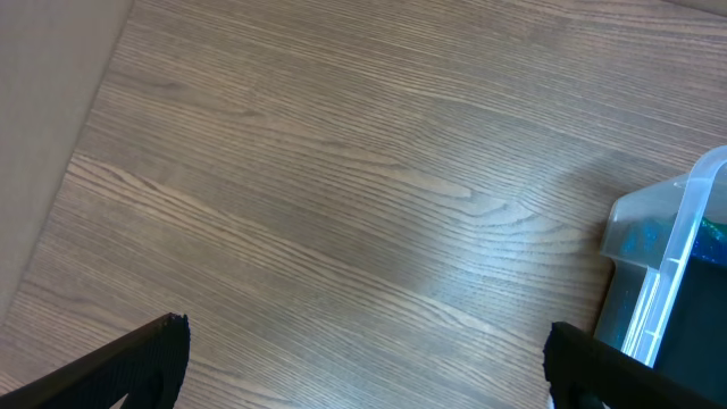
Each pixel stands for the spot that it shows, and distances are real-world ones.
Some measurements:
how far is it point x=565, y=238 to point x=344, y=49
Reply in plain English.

About 318 mm.

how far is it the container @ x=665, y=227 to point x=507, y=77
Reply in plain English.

About 214 mm.

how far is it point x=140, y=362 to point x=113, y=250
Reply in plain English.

About 457 mm.

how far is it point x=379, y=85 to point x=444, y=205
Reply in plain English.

About 153 mm.

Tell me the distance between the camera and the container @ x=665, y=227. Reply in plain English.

About 266 mm from the camera.

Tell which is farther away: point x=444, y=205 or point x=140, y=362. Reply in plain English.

Looks like point x=444, y=205.

